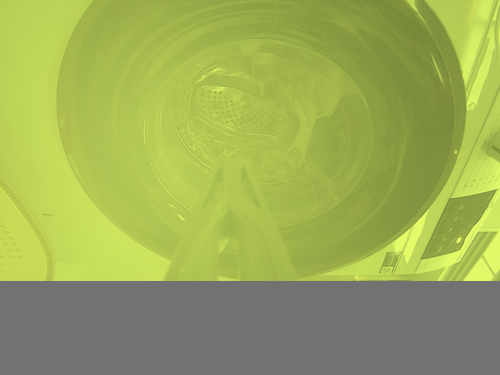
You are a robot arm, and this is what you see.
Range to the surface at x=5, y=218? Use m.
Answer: approximately 0.373 m
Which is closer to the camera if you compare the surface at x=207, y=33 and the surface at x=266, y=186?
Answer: the surface at x=207, y=33
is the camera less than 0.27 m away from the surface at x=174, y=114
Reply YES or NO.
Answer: NO
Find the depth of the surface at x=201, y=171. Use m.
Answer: approximately 0.454 m
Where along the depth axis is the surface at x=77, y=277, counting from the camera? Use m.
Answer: approximately 0.698 m
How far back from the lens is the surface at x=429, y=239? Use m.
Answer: approximately 0.434 m
